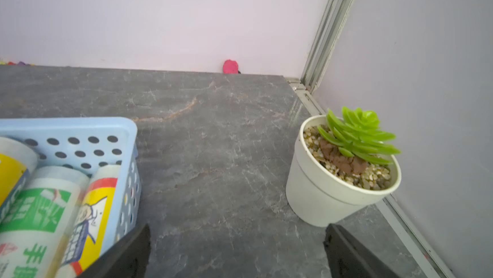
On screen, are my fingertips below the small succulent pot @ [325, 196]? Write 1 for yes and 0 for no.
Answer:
1
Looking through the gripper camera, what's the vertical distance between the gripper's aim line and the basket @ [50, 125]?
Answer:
up by 2.0 cm
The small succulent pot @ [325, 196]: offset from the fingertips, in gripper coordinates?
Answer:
right by 8.0 cm, then down by 3.8 cm, then forward by 6.6 cm
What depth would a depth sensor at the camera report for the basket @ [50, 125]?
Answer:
roughly 15.7 cm
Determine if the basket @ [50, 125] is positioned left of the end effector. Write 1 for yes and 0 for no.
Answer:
1
